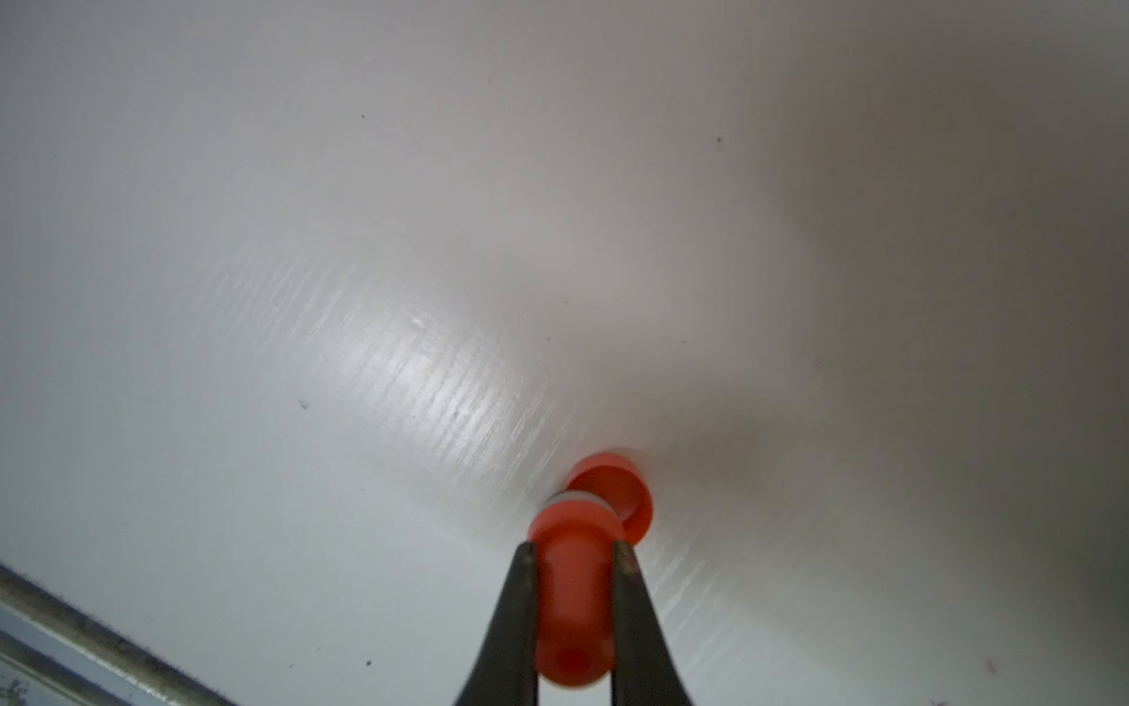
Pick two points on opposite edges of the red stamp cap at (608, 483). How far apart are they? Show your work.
True span ≈ 2.6 cm
Edges: (581, 461), (651, 519)
Apparent span = √((651 - 581)² + (519 - 461)²) = 91 px
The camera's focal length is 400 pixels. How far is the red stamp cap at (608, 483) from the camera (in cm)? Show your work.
Distance from the camera = focal length · true span / apparent span = 400 · 2.6 / 91 = 11.4 cm
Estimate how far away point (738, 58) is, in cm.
10.1
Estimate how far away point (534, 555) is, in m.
0.08
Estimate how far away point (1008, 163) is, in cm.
10.5
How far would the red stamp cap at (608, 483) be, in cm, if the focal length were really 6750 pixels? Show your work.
Distance from the camera = focal length · true span / apparent span = 6750 · 2.6 / 91 = 192.9 cm
